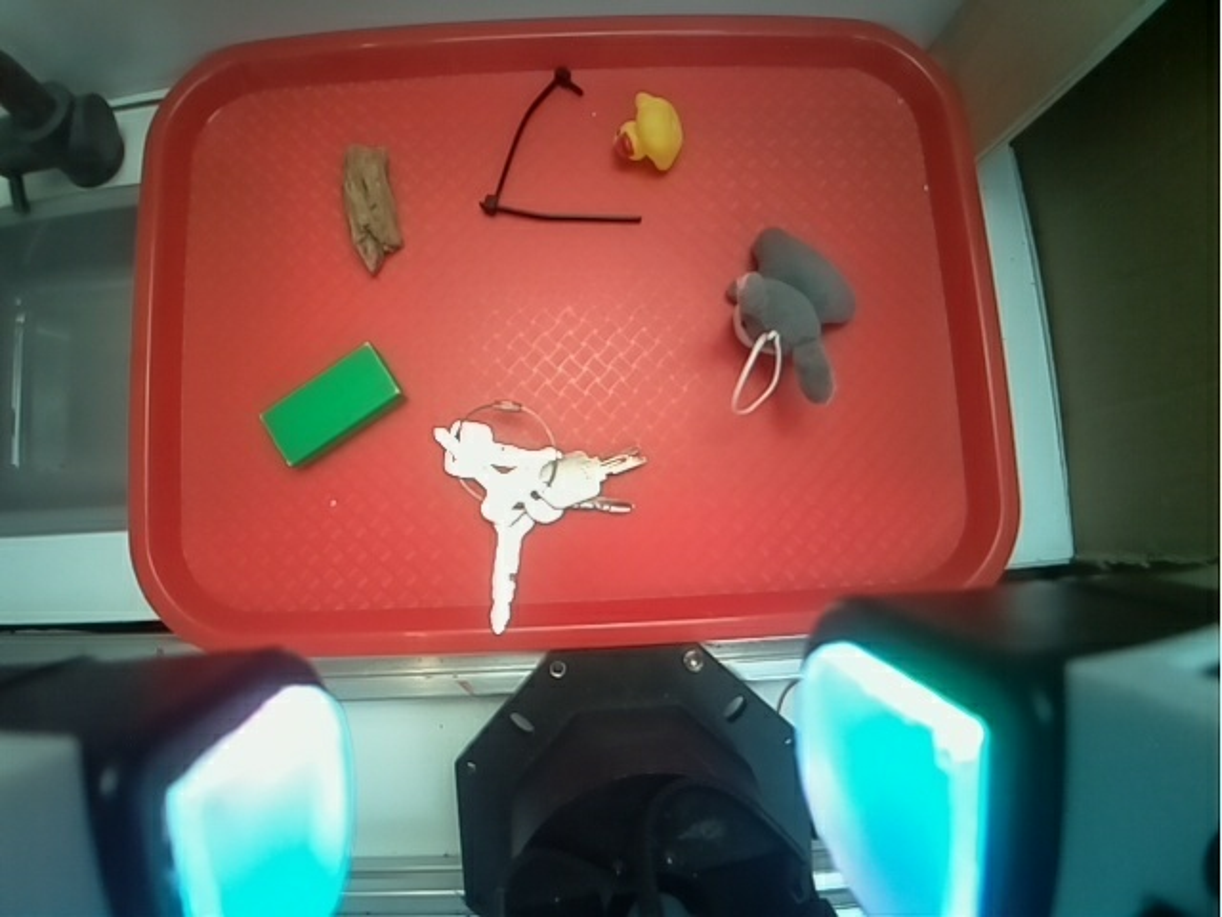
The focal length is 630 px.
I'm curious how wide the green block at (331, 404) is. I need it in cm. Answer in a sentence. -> The green block at (331, 404) has a width of 3.4 centimeters.
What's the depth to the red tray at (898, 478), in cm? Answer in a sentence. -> The red tray at (898, 478) sits 31.8 centimeters from the camera.
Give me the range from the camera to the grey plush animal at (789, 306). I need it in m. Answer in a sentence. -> The distance between the lens and the grey plush animal at (789, 306) is 0.303 meters.
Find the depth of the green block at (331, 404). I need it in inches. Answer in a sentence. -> In camera coordinates, the green block at (331, 404) has a depth of 12.3 inches.
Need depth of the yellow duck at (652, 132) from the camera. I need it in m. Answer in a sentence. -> The z-distance from the camera to the yellow duck at (652, 132) is 0.317 meters.
